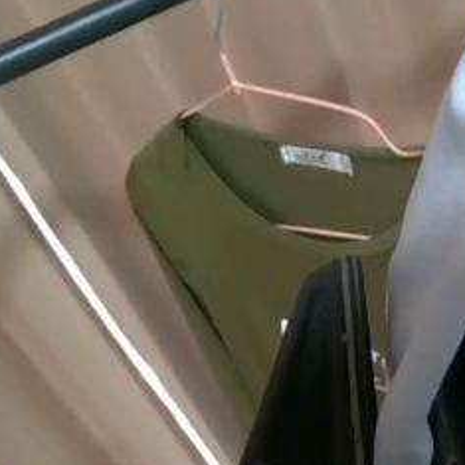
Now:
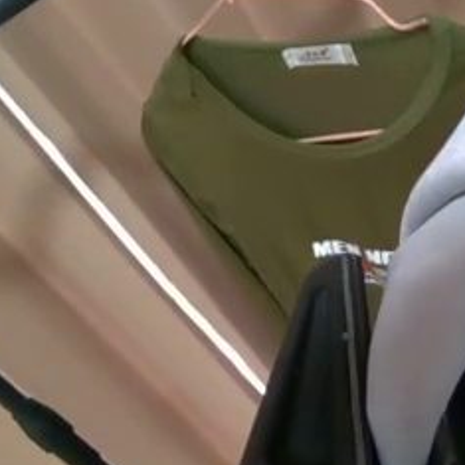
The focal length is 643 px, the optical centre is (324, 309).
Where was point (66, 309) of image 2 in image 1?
[13, 353]
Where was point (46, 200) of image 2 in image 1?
[10, 244]
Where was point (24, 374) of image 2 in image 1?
out of view
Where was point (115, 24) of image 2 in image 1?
[111, 84]
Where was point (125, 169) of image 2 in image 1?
[98, 222]
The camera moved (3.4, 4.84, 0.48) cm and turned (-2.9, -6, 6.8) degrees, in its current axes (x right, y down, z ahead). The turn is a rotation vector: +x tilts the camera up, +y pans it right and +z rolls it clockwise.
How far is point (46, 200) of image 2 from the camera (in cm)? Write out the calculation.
Match in image 1: (10, 244)
Lens distortion: small
Corrected for the turn = (10, 244) rotated by (2.9, 6, -6.8) degrees = (81, 247)
Parallax in y = 247 - 200 = 47 px
Pixels from centre = 247 - 309 = -62 px
Depth = (focal length · move down - pixels from centre · move ahead) / parallax = (643 · 4.84 - (-62) · 0.48) / 47 = (3112.12 - (-29.76)) / 47 = 3141.88 / 47 = 66.8 cm
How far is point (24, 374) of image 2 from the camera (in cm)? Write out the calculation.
Match in image 1: out of view, so can't triangulate
Depth by eye ≈ 76.1 cm
